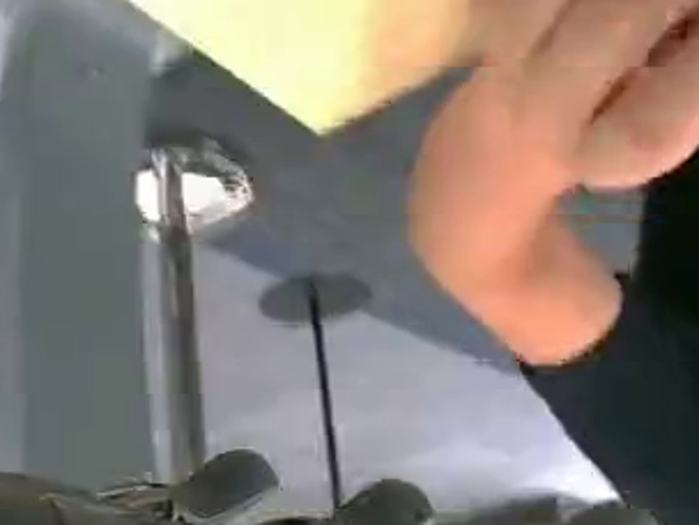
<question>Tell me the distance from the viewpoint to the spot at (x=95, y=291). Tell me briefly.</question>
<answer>About 136 centimeters.</answer>
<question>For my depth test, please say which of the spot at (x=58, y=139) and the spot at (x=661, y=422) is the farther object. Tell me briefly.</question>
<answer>The more distant is the spot at (x=58, y=139).</answer>
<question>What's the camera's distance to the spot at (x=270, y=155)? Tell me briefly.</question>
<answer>It's 211 centimeters away.</answer>
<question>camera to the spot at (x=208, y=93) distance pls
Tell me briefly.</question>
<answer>The spot at (x=208, y=93) sits about 188 centimeters away.</answer>
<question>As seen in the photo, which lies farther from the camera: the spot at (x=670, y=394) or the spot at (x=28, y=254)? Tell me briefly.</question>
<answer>The spot at (x=28, y=254) sits farther back.</answer>
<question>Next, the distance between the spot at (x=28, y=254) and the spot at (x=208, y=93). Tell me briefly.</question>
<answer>My estimate is 66 centimeters.</answer>
